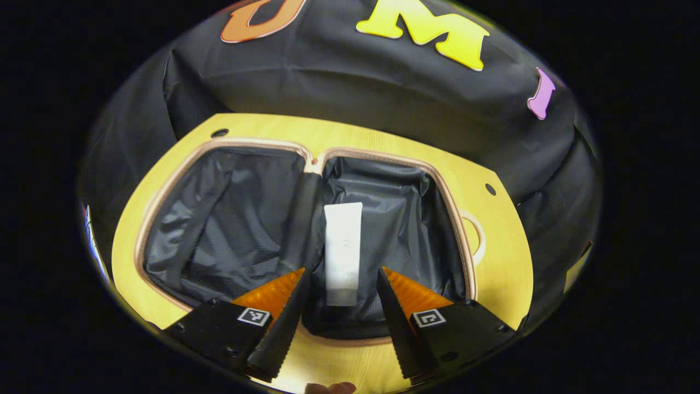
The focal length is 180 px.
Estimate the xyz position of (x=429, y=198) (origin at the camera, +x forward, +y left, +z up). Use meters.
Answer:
(0.294, -0.147, 0.002)

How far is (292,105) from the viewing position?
402 millimetres

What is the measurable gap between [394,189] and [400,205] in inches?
1.63

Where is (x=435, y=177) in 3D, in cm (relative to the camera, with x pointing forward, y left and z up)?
(29.3, -16.1, 4.7)

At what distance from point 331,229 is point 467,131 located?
19.33 inches

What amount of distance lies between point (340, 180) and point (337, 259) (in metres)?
0.172

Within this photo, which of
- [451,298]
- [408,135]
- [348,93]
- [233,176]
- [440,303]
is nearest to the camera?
[440,303]

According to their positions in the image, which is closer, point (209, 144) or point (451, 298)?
point (451, 298)

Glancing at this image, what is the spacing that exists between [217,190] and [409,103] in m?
0.463

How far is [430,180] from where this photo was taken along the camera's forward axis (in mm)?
304

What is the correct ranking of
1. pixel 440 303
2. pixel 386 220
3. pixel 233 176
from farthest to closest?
pixel 386 220, pixel 233 176, pixel 440 303

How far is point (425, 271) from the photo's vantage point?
22.2 cm

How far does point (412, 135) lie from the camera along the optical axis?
1.491 feet

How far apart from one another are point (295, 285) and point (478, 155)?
2.095 feet

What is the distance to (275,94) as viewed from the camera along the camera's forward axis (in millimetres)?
366

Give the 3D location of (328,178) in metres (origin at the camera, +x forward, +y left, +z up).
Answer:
(0.300, 0.036, 0.042)

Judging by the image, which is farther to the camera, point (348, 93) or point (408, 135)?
point (408, 135)

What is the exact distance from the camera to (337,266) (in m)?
0.183

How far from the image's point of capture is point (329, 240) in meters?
0.199

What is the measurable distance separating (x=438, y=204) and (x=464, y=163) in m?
0.329

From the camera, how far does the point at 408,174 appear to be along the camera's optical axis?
1.032 feet

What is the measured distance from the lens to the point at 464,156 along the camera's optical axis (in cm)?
47.5

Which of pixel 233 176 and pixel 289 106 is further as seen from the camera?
pixel 289 106
